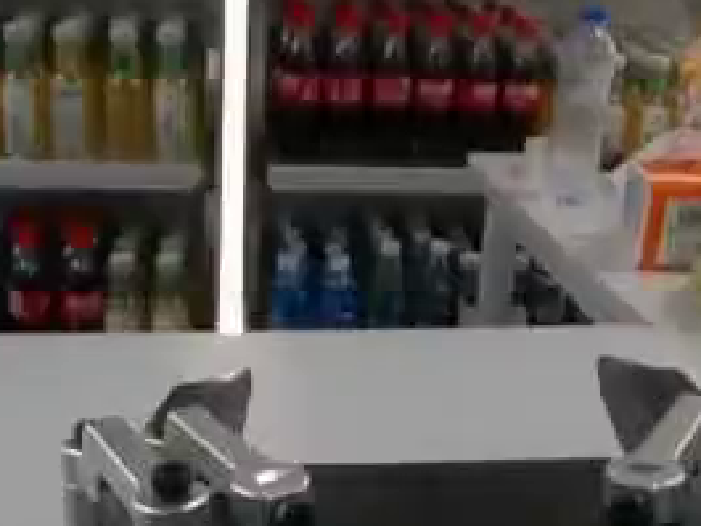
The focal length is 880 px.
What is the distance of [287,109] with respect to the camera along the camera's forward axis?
1321mm

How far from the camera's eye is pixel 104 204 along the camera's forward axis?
146.8cm

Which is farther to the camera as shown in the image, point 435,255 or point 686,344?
point 435,255

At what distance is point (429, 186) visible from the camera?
4.473 feet

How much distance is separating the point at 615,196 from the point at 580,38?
202mm

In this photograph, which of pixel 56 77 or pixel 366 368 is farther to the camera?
pixel 56 77

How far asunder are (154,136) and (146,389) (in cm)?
83.3

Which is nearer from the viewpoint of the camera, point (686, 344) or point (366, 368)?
point (366, 368)

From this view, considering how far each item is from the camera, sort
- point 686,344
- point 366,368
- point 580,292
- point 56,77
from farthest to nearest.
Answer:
point 56,77 → point 580,292 → point 686,344 → point 366,368

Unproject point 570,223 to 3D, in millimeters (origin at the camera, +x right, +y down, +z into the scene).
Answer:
(235, -43, 922)

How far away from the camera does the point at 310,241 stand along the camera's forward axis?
1.50 metres

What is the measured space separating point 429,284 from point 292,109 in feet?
1.18

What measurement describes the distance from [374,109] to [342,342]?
786 mm

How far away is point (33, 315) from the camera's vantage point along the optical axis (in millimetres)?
1358

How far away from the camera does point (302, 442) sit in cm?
49.4

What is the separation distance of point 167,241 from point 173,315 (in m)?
0.13

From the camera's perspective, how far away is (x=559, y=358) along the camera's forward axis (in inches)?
24.09

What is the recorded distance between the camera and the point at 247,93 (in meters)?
1.19

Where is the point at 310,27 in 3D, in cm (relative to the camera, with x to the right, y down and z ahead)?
(-5.9, -35.6, 130.9)

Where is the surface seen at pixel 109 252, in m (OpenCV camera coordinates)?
(-0.385, -0.019, 1.439)

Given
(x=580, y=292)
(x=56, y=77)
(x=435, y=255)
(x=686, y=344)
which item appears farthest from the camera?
(x=435, y=255)

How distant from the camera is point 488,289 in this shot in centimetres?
124.8

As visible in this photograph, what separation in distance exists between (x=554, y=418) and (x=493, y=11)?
44.48 inches
